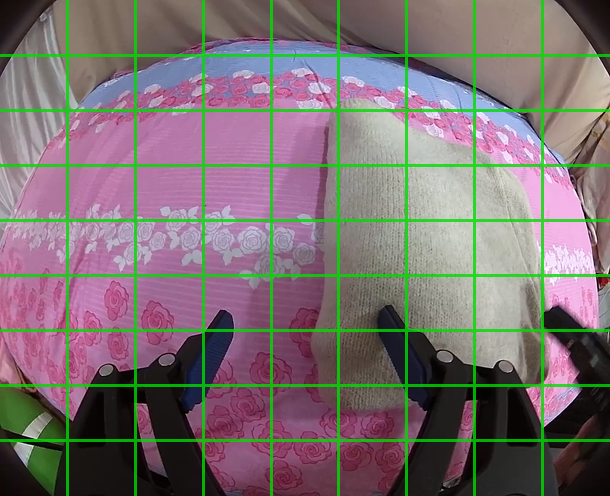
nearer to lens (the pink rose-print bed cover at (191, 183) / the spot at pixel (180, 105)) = the pink rose-print bed cover at (191, 183)
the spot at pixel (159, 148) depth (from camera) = 23.5 cm
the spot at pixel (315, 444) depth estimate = 13.7 cm
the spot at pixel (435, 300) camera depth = 11.7 cm
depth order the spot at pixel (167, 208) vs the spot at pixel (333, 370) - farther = the spot at pixel (167, 208)
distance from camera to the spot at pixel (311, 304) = 18.3 cm
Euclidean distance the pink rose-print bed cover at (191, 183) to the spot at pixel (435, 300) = 23.7 cm
